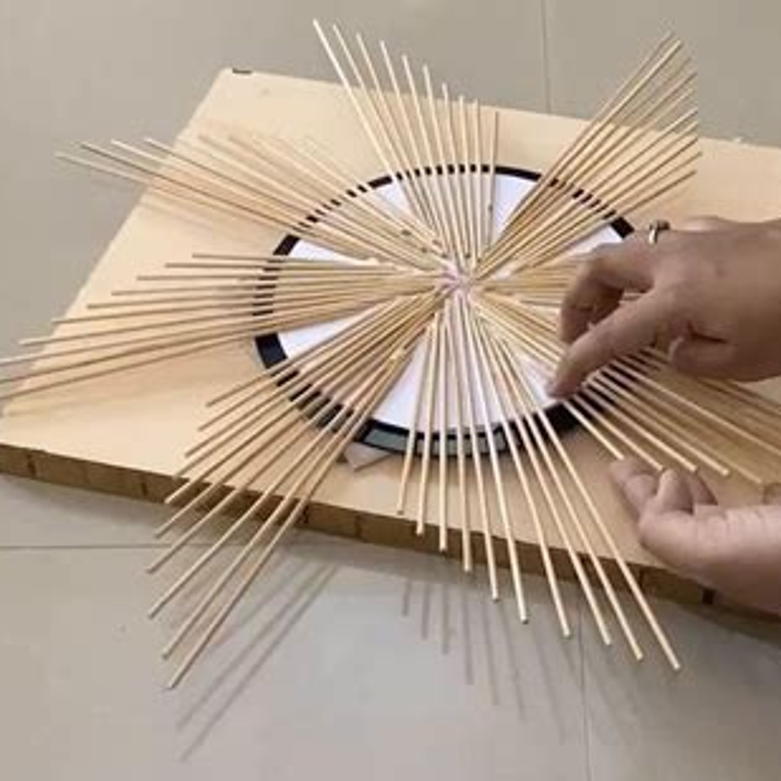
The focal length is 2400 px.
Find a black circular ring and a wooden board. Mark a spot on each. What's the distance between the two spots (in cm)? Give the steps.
Black circular ring: pixel (385, 428), depth: about 131.2 cm
Wooden board: pixel (345, 504), depth: about 128.4 cm
Gap in the image plane: about 4.5 cm
Depth gap = 131.2 - 128.4 = 2.8 cm
Total distance = sqrt(gap in the image plane^2 + depth gap^2) = sqrt(4.5^2 + 2.8^2) = 5.3 cm
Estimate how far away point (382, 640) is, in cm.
126.0
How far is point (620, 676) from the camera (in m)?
1.252
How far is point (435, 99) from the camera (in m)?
1.512
